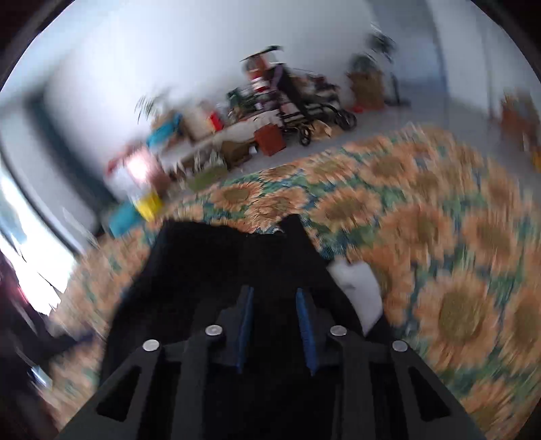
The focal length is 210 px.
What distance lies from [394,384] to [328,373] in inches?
0.96

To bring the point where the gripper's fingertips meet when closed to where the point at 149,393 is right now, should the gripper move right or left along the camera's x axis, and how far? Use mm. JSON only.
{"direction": "left", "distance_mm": 35}

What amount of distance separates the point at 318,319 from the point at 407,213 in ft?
0.443

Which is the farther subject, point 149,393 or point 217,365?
point 217,365

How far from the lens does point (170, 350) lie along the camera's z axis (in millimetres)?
62

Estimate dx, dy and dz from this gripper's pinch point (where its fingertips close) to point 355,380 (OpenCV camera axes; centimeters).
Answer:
(2.3, 0.6, -8.3)

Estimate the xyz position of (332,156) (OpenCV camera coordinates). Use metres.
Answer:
(0.082, -0.109, 0.260)

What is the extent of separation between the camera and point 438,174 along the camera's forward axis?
0.166 metres

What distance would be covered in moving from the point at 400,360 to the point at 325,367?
2.7cm

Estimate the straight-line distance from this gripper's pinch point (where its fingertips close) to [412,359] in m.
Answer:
0.093

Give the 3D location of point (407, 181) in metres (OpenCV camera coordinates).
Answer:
(0.142, -0.057, 0.178)

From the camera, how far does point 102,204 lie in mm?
2040

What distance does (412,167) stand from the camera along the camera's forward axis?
188 mm

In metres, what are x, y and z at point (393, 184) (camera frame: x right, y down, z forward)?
(0.125, -0.053, 0.183)

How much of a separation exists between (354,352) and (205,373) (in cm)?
4.9

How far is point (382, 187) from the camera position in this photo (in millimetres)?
187

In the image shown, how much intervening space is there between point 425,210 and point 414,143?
0.142 m

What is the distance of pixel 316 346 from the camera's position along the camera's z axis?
67 mm

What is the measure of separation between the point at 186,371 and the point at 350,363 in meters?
0.051

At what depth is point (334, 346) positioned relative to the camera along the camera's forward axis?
0.067m

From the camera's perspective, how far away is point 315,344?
2.68 inches

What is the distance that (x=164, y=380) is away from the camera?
0.049 meters
